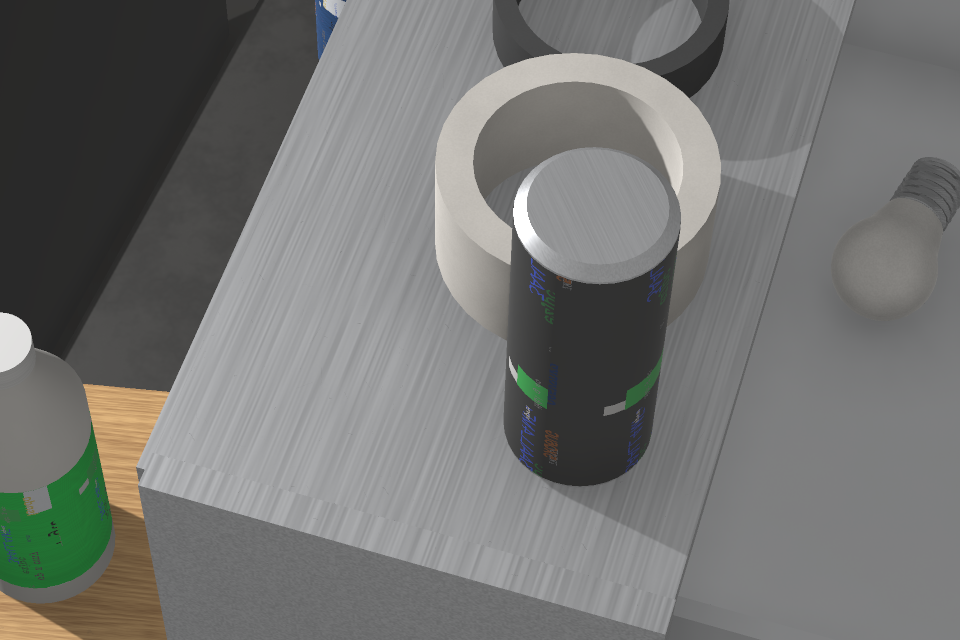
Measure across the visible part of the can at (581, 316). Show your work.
Actual size ≈ 5.2 cm
Edge pixels: (508, 312), (666, 322)
Size in the image = √((666 - 508)² + (322 - 312)²) = 158 px
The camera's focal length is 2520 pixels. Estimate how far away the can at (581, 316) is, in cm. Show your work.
Distance = focal length × actual size / size in the image = 2520 × 5.2 / 158 = 82.9 cm
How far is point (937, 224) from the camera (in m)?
1.019
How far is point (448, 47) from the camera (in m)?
1.001
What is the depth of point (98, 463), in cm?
111.6
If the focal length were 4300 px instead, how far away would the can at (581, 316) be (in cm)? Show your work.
Distance = focal length × actual size / size in the image = 4300 × 5.2 / 158 = 141.5 cm
